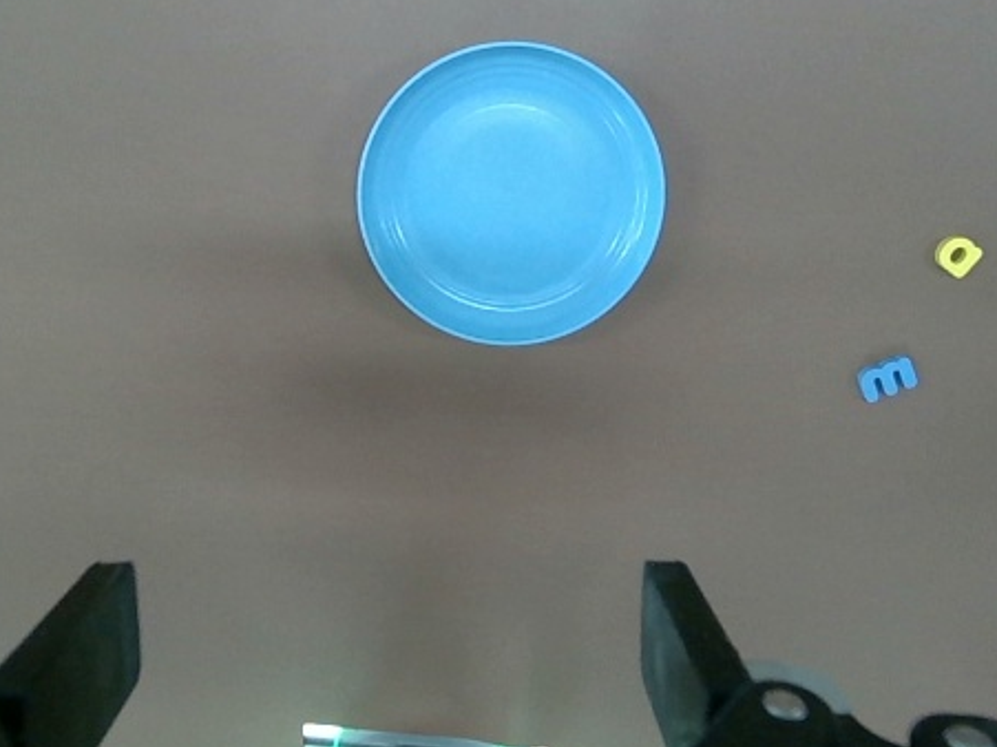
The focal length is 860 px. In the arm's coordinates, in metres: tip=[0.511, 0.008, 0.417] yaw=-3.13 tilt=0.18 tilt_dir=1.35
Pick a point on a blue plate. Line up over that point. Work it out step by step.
Blue plate: at (511, 182)
Where the gripper would land: (456, 187)
Gap right in the image ≈ 0.037 m
Gap up in the image ≈ 0.004 m
Image right, in the arm's axes = (cos(yaw), sin(yaw)) = (cos(-3.13), sin(-3.13)) = (-1.000, -0.012)
Image up, in the arm's axes = (-sin(yaw), cos(yaw)) = (0.012, -1.000)
Move = gap right · image right + gap up · image up = 0.037 · (-1.000, -0.012) + 0.004 · (0.012, -1.000) = (-0.037, -0.004) m
New position = tip + move = (0.511, 0.008) + (-0.037, -0.004) = (0.474, 0.004) m
Length of the move = √((-0.037)² + (-0.004)²) = 0.037 m
Lined up before the move (within 0.02 m)? 0.037 ≥ 0.02, so no
